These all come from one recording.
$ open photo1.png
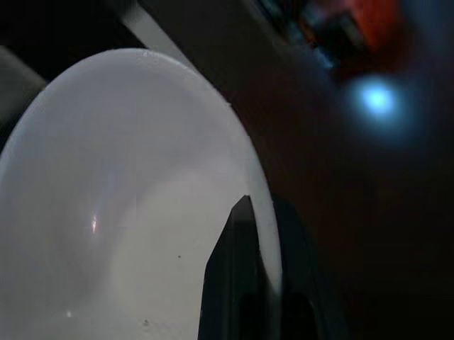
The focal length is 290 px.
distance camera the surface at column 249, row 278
6.6 centimetres
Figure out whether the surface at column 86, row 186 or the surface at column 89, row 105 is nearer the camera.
the surface at column 89, row 105
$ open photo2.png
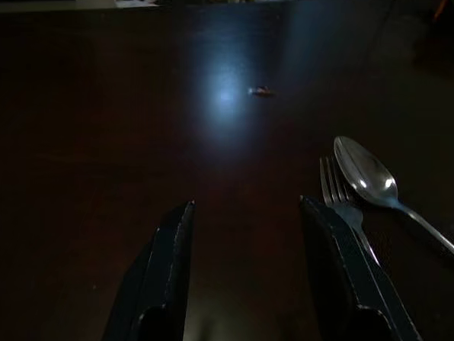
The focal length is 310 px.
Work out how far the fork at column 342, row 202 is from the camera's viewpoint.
23.2 centimetres
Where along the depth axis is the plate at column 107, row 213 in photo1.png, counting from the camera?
14.6 centimetres
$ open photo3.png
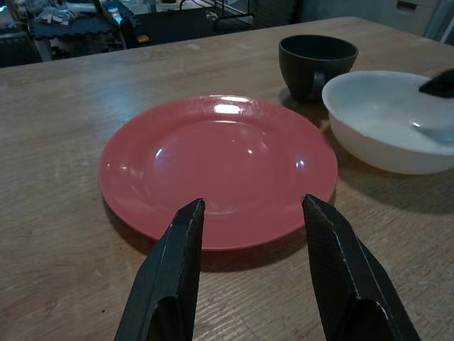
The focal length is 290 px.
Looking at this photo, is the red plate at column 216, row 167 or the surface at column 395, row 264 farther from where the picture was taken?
the red plate at column 216, row 167
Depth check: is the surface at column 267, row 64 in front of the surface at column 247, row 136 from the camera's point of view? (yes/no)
no
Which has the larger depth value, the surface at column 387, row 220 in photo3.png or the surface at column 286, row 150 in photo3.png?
the surface at column 286, row 150 in photo3.png
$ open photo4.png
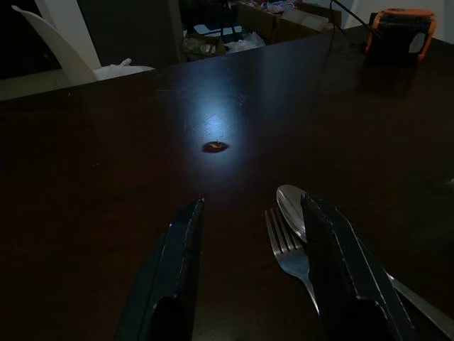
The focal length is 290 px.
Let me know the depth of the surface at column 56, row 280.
22.4 centimetres
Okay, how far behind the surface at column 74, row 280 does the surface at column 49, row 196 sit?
7.6 centimetres
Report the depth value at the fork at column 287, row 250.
22.5 centimetres
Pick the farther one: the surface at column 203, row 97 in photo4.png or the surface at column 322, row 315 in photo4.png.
the surface at column 203, row 97 in photo4.png
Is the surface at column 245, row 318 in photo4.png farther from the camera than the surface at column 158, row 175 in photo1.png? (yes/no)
yes
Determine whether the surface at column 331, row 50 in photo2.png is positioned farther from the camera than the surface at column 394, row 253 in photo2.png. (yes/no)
yes
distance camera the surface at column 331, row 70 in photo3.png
32.2 centimetres
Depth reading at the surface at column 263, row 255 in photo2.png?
20.2 centimetres
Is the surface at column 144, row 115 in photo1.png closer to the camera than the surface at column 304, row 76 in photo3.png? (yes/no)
yes
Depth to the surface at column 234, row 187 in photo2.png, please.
24.5 centimetres
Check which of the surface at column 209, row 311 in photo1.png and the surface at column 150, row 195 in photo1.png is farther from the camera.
the surface at column 150, row 195 in photo1.png
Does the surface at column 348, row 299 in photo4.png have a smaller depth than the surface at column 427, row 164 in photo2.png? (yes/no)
yes
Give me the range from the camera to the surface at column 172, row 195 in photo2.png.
23.8 centimetres
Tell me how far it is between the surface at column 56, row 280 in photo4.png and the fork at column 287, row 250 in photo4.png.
17.9 centimetres
